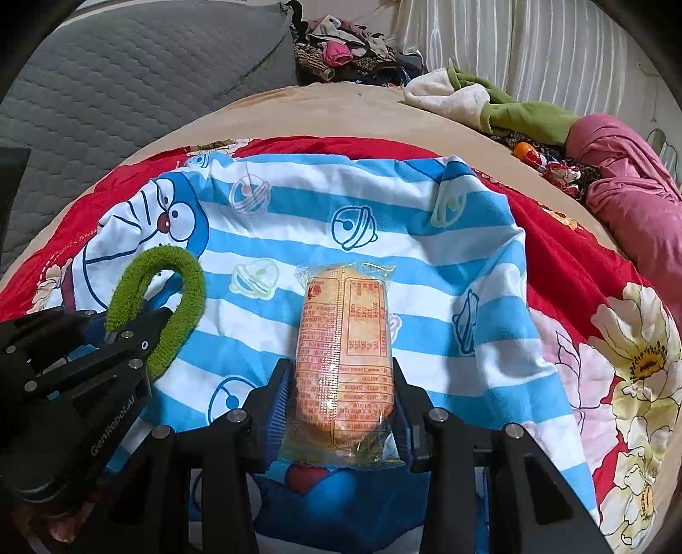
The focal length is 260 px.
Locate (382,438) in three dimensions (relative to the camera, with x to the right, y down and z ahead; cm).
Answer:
(1.6, 5.2, 8.7)

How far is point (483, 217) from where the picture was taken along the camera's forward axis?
5.38 inches

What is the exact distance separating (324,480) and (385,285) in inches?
3.76

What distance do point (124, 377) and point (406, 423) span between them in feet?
0.34

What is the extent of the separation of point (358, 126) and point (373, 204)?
34.6cm

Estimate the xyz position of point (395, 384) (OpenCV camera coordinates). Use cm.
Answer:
(2.2, 3.3, 9.5)

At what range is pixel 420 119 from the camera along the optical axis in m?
0.52

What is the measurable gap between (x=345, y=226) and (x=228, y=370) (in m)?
0.13

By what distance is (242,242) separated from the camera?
0.19m

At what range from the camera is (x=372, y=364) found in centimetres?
9.6

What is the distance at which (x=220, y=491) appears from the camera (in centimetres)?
4.4

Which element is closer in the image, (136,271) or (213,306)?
(136,271)

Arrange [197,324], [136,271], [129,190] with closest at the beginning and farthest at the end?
1. [136,271]
2. [197,324]
3. [129,190]

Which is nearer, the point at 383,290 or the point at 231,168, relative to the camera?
the point at 383,290

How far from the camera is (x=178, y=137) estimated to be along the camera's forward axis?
0.45 meters

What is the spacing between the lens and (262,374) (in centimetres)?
12.7

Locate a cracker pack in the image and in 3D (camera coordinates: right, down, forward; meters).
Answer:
[345,341], at (0.003, 0.017, 0.101)

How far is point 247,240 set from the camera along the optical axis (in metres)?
0.19
